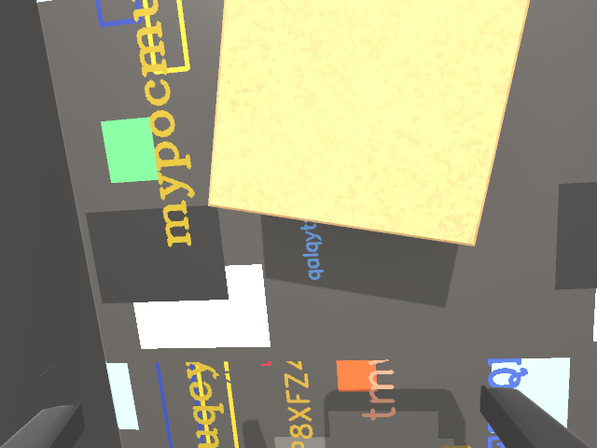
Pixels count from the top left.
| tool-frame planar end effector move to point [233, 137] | 1.3 cm to the left, 4.9 cm up |
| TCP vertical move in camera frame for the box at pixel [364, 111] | up |
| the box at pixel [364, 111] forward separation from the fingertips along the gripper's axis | 4.5 cm |
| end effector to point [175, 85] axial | 12.5 cm |
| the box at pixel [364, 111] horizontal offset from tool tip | 2.2 cm to the right |
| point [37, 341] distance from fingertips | 21.0 cm |
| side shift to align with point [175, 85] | 4.3 cm to the left |
